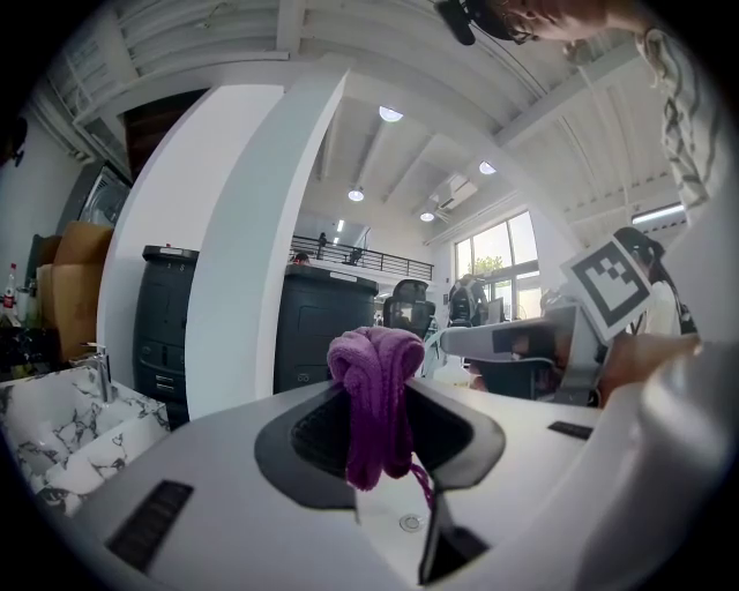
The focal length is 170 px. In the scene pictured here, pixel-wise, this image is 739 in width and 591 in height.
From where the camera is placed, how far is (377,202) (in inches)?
236.03

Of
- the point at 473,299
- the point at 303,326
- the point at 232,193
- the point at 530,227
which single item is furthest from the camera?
the point at 530,227

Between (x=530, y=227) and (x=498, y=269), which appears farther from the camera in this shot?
(x=498, y=269)

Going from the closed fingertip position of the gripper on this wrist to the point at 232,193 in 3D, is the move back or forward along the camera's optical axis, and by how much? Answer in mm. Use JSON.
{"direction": "forward", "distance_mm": 273}

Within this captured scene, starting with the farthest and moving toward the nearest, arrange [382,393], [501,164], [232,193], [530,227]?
[530,227]
[501,164]
[232,193]
[382,393]

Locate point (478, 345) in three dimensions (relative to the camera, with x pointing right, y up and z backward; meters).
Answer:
(0.091, -0.045, -0.134)

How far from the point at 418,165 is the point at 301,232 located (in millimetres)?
4352

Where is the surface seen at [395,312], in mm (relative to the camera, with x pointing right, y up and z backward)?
(161, -133, -1207)

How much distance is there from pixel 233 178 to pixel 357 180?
6061mm

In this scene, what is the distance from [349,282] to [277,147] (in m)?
0.592

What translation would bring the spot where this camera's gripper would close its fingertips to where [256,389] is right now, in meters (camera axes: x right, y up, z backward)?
(-0.307, -0.196, -0.259)

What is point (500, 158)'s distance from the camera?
2899mm

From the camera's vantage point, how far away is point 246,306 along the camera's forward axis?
38.2 cm

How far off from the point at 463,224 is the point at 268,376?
6445mm

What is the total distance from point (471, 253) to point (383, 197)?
3766 mm

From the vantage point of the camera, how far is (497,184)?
388.5 centimetres

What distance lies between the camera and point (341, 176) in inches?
209.75

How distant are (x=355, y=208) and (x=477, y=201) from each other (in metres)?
4.045

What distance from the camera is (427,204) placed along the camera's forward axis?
5.513 m

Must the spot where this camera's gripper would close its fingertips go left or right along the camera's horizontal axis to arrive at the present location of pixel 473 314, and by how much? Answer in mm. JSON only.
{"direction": "right", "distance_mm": 1068}

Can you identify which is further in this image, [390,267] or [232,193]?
[390,267]

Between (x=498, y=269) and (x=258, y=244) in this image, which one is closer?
(x=258, y=244)

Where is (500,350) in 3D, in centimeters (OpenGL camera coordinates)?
(10.4, -4.7, -12.0)

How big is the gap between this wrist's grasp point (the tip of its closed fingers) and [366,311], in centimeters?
78.7

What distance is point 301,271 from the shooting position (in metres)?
0.676

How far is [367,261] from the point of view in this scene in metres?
6.095

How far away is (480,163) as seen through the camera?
3.577 m
